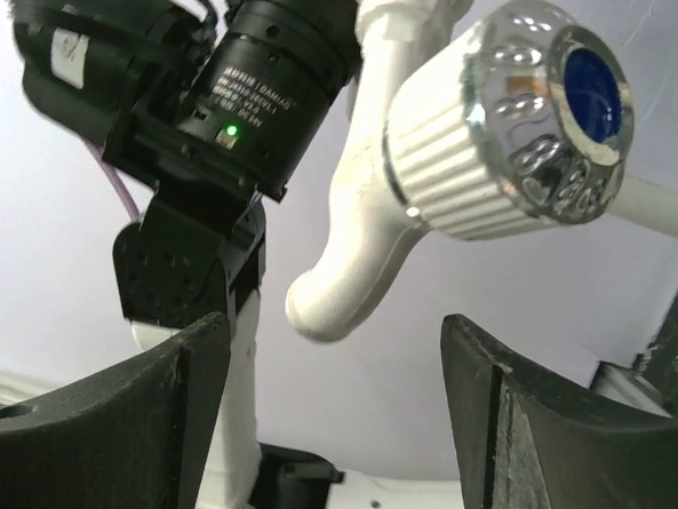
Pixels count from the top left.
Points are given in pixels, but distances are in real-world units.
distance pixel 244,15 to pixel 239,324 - 15.3 centimeters
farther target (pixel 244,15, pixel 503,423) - pixel 244,15
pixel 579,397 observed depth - 8.0 centimeters
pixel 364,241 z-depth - 11.1 centimeters
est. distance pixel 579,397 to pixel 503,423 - 1.4 centimeters
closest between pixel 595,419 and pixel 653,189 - pixel 595,419
